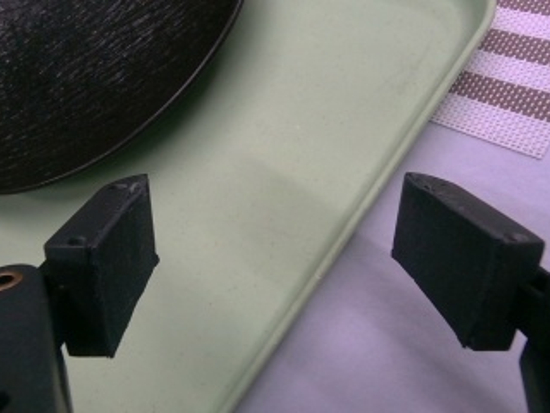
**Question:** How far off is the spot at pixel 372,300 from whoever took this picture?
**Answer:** Around 12.8 centimetres.

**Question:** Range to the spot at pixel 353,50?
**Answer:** Around 16.5 centimetres.

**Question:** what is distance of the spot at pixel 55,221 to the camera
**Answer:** Around 17.2 centimetres.

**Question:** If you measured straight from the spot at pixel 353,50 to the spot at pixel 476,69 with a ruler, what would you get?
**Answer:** Around 4.9 centimetres.

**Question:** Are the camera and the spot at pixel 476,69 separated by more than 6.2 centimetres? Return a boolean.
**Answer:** True

